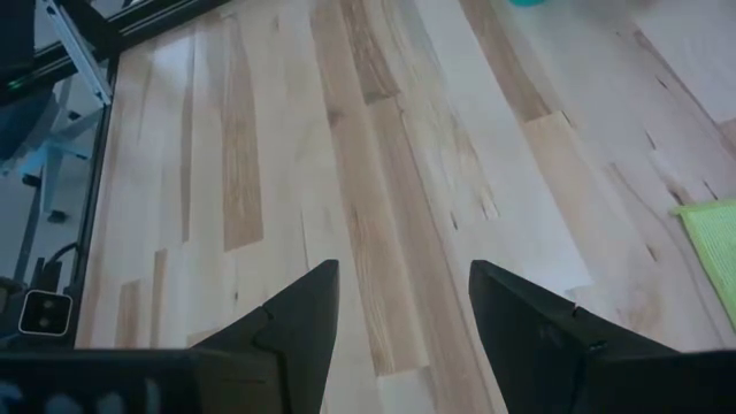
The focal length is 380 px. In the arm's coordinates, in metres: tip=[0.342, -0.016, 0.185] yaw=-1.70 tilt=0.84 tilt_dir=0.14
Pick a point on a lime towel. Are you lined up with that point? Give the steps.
Lime towel: pixel (708, 219)
Spot straight below the gripper: (459, 343)
Error right in the picture ≈ 0.180 m
Error up in the picture ≈ 0.078 m
Picture right, in the arm's axes = (cos(yaw), sin(yaw)) = (cos(-1.70), sin(-1.70)) = (-0.129, -0.992)
Picture up, in the arm's axes = (-sin(yaw), cos(yaw)) = (0.992, -0.129)
Move = error right × picture right + error up × picture up = 0.180 × (-0.129, -0.992) + 0.078 × (0.992, -0.129) = (0.054, -0.189) m
Goal = tip + move = (0.342, -0.016) + (0.054, -0.189) = (0.396, -0.205) m
Length of the move = √(0.054² + (-0.189)²) = 0.197 m
Lined up (within 0.02 m)? 0.197 ≥ 0.02, so no
